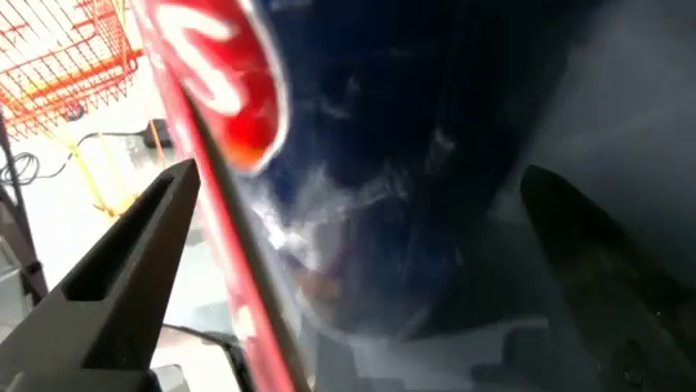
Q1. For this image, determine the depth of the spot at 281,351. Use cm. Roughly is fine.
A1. 19

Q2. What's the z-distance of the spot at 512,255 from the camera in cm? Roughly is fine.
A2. 21

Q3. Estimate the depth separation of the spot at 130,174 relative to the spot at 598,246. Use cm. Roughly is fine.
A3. 112

